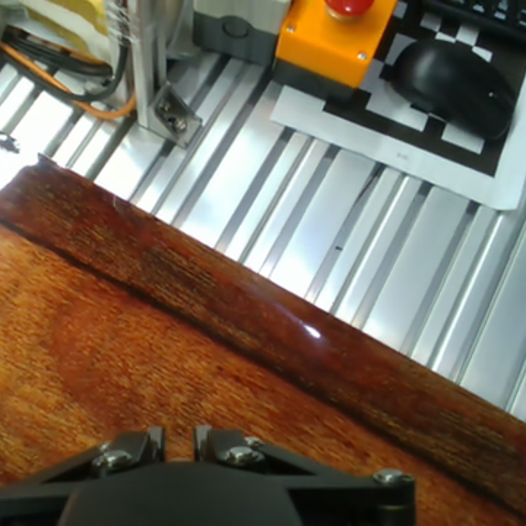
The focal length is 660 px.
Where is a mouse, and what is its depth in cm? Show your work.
Position in the image: (446, 79)
Endpoints: (399, 57), (514, 110)
Size in pixels = √((514 - 399)² + (110 - 57)²) = 127 px
Real size ≈ 10.3 cm
Distance from the camera = focal length × real size / size in pixels = 660 × 10.3 / 127 = 53.5 cm
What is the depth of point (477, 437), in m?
0.476
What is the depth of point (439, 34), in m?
0.585
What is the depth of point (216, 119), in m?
0.553
